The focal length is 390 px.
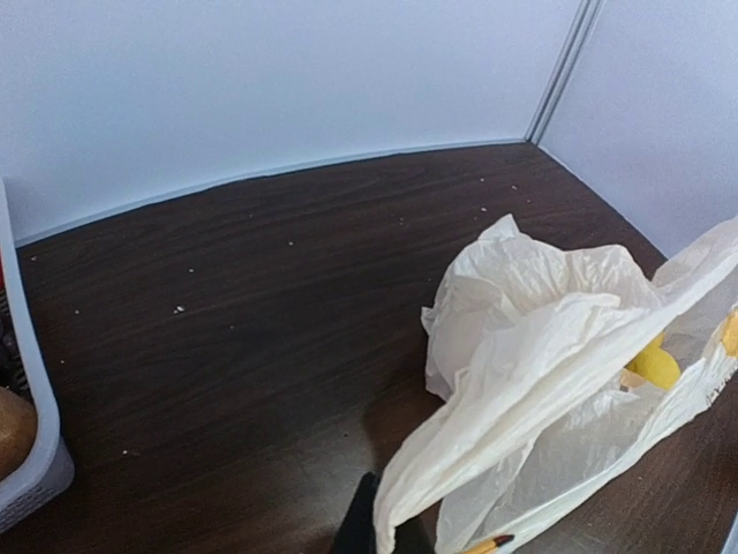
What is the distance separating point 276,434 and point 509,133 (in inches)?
29.19

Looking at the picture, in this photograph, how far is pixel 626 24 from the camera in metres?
0.531

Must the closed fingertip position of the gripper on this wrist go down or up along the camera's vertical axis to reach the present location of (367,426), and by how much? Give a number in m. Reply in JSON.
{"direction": "down", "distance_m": 0.056}

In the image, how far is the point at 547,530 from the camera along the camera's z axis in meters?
0.256

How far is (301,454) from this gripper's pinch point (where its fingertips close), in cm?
19.8

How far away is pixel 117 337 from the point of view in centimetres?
29.3

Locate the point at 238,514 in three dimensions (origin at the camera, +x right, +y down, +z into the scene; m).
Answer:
(-0.098, 0.157, 0.228)

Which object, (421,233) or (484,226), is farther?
(484,226)

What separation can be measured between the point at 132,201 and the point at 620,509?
2.091ft

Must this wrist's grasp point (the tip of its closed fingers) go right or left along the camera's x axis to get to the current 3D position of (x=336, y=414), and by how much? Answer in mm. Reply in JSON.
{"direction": "left", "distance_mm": 35}

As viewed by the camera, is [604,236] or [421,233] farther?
[604,236]

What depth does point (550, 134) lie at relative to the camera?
776mm

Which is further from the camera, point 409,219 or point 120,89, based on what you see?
point 409,219

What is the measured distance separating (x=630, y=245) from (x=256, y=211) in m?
0.602

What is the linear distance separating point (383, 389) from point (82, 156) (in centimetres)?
41.8

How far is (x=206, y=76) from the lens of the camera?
37.0cm

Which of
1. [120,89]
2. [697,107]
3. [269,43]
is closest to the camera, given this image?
[120,89]

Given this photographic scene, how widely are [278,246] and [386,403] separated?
0.204m

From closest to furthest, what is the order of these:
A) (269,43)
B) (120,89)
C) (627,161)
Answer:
1. (120,89)
2. (269,43)
3. (627,161)

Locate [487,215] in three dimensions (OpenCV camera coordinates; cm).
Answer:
(15.3, -10.4, 52.7)

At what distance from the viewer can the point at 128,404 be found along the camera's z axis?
258 millimetres

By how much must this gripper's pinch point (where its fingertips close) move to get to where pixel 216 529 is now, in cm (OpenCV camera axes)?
(-11.3, 11.2, 12.4)

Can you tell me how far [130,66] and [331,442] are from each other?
42.2 cm

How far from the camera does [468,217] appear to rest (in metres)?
0.511

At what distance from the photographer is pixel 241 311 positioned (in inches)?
13.47

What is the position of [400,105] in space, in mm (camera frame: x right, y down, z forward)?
(34, -285, 558)

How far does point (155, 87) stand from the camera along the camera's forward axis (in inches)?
13.47
